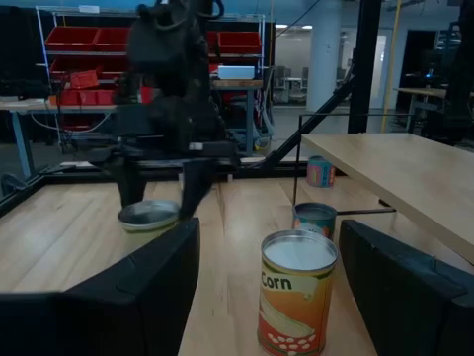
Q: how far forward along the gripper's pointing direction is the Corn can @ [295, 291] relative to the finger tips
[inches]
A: 4.9 inches
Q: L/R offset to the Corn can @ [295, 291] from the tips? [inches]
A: 1.1 inches right
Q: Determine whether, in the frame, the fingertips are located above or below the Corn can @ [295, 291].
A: above
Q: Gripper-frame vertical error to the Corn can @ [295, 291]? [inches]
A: 4.8 inches down
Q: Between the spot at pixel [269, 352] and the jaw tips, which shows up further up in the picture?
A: the jaw tips
